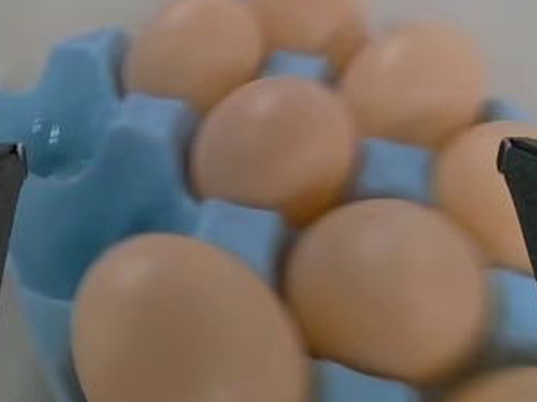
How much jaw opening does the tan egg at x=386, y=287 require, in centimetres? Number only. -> 4.2
